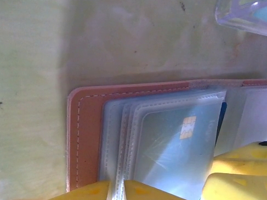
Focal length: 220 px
How big is the sideways gap from the hand to the tan-brown folding leather card holder at (84, 138), and which way? Measure in centimetres.

1.3 cm to the left

Operator here: in the gripper camera, should I jog up or down to aim at the tan-brown folding leather card holder at (84, 138)?

Up

